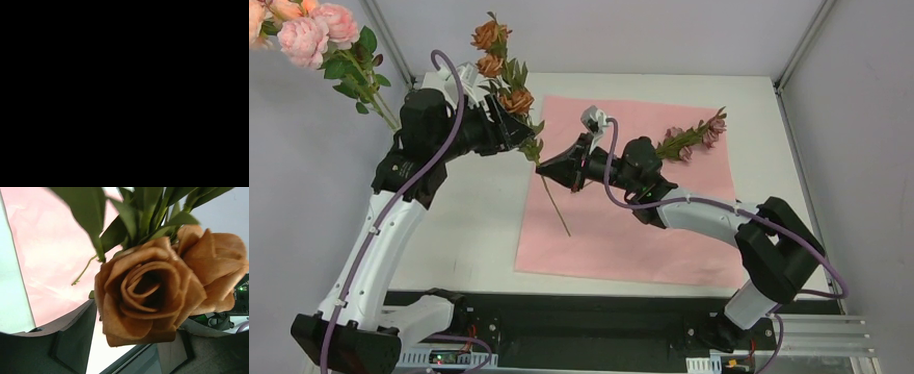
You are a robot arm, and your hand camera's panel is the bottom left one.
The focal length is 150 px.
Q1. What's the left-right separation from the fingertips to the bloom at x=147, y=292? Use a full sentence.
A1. Measured left/right from the fingertips, the bloom at x=147, y=292 sits 13 mm to the right.

